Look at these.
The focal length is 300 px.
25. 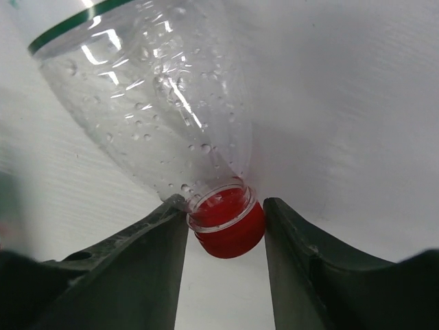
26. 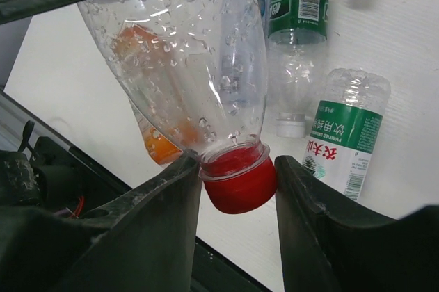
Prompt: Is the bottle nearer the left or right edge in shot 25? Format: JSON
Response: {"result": "left"}

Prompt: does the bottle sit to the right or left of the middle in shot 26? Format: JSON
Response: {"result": "right"}

